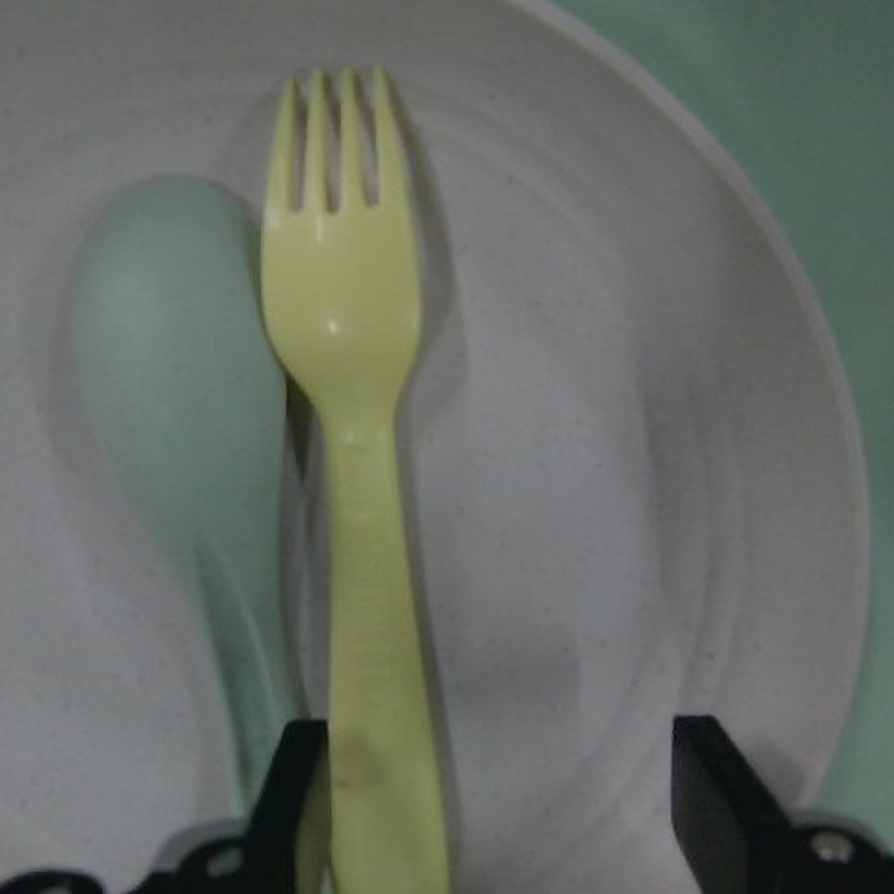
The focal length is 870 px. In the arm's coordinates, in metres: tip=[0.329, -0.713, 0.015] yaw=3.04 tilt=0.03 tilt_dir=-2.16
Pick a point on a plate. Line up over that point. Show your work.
Plate: at (630, 451)
Spot straight below the gripper: (495, 745)
Gap right in the picture ≈ 0.026 m
Gap up in the picture ≈ 0.057 m
Picture right, in the arm's axes = (cos(yaw), sin(yaw)) = (cos(3.04), sin(3.04)) = (-0.995, 0.101)
Picture up, in the arm's axes = (-sin(yaw), cos(yaw)) = (-0.101, -0.995)
Move = gap right × picture right + gap up × picture up = 0.026 × (-0.995, 0.101) + 0.057 × (-0.101, -0.995) = (-0.032, -0.054) m
Target = tip + move = (0.329, -0.713) + (-0.032, -0.054) = (0.297, -0.767) m
Length of the move = √((-0.032)² + (-0.054)²) = 0.063 m
Lined up before the move (within 0.02 m)? 0.063 ≥ 0.02, so no
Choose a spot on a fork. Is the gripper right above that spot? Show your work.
Fork: at (341, 289)
Spot straight below the gripper: (495, 745)
Gap right in the picture ≈ -0.024 m
Gap up in the picture ≈ 0.085 m
Picture right, in the arm's axes = (cos(yaw), sin(yaw)) = (cos(3.04), sin(3.04)) = (-0.995, 0.101)
Picture up, in the arm's axes = (-sin(yaw), cos(yaw)) = (-0.101, -0.995)
Move = gap right × picture right + gap up × picture up = -0.024 × (-0.995, 0.101) + 0.085 × (-0.101, -0.995) = (0.015, -0.087) m
Target = tip + move = (0.329, -0.713) + (0.015, -0.087) = (0.344, -0.800) m
Length of the move = √(0.015² + (-0.087)²) = 0.088 m
Lined up (within 0.02 m)? 0.088 ≥ 0.02, so no
